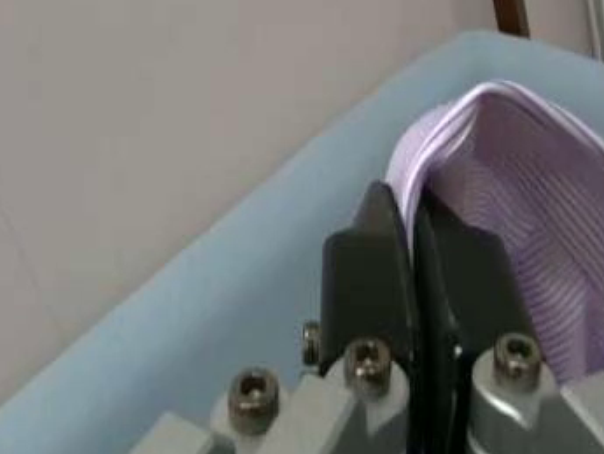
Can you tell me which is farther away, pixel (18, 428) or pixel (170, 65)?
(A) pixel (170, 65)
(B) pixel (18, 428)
A
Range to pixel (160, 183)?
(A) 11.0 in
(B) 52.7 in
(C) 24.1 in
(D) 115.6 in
C
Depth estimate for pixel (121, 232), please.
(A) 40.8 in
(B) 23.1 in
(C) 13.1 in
B
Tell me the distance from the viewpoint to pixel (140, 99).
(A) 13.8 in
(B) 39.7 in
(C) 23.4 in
C
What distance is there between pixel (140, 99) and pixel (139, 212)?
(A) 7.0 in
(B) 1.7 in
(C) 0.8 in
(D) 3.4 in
D
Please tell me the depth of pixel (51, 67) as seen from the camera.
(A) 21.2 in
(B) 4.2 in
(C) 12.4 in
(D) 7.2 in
A
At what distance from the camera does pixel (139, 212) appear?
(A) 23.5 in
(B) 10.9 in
A
